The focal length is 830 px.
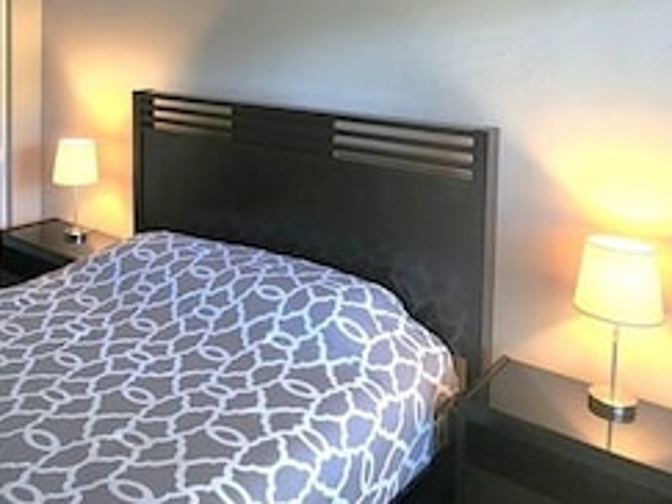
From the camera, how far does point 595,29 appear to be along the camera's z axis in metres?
2.69

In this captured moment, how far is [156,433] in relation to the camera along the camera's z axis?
7.15 feet

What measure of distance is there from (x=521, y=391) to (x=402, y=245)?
2.01 ft

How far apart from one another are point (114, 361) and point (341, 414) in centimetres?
70

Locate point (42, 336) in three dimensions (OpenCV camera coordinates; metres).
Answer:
(-0.96, 0.27, 2.64)

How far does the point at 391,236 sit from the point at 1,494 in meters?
1.66

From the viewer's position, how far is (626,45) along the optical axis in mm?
2655

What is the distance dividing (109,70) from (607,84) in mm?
2203

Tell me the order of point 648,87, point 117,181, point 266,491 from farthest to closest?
1. point 117,181
2. point 648,87
3. point 266,491

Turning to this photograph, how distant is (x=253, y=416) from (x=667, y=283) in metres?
1.35

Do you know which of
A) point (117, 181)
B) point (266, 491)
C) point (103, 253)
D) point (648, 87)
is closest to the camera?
point (266, 491)

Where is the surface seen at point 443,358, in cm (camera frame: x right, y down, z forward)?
(33, 33, 293)

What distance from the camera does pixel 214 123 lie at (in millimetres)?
3424

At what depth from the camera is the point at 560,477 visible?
8.62 feet

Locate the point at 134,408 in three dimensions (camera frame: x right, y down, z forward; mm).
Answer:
(-562, 420, 2285)

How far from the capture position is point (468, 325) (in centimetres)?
300

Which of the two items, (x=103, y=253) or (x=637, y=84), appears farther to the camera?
(x=103, y=253)

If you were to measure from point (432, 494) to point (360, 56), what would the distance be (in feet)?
4.99

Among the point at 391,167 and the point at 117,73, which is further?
the point at 117,73

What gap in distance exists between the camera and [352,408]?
245 cm

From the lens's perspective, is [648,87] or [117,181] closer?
[648,87]

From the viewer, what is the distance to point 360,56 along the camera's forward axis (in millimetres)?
3089

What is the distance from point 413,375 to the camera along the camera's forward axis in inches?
108
